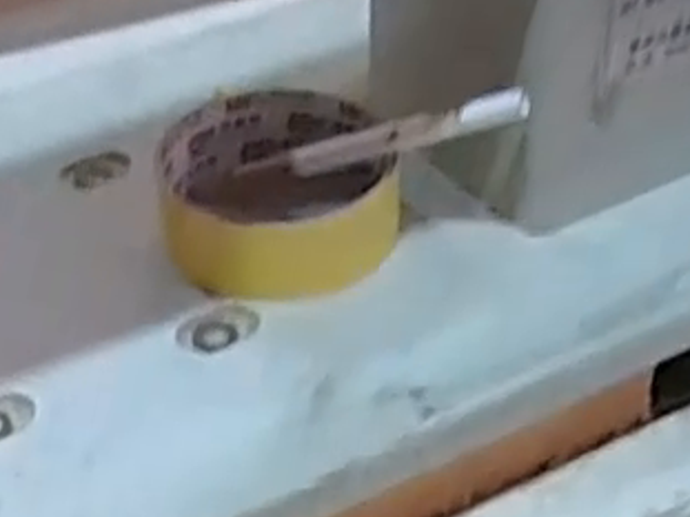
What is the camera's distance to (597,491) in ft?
1.47

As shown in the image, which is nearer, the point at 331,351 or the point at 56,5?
the point at 56,5

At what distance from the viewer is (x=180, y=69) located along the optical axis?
0.56 meters

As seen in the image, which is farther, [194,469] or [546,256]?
[546,256]

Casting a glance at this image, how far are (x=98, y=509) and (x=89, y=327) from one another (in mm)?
78

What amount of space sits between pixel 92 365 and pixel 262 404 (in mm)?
58

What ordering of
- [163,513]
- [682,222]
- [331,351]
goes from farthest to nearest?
[682,222] → [331,351] → [163,513]

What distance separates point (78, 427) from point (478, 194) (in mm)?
159

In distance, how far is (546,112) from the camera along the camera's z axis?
1.439 ft

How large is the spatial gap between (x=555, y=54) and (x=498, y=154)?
1.76 inches

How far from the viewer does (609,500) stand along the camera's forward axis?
44.5 centimetres

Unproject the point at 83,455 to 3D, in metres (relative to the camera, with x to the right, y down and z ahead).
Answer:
(-0.075, 0.057, 0.392)

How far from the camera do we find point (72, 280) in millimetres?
456

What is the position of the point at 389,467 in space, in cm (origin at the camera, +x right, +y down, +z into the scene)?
(1.3, 6.0, 39.7)

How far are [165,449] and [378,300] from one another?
88mm

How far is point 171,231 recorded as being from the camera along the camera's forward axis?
448 mm

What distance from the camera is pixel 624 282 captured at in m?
0.44

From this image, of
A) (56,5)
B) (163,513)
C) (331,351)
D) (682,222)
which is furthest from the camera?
(682,222)

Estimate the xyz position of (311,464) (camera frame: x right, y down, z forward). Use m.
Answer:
(-0.009, 0.058, 0.389)

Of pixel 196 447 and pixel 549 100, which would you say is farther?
pixel 549 100

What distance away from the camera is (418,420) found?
39.9 cm

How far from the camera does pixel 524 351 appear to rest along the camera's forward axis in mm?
419

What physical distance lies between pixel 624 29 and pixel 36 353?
21.1cm
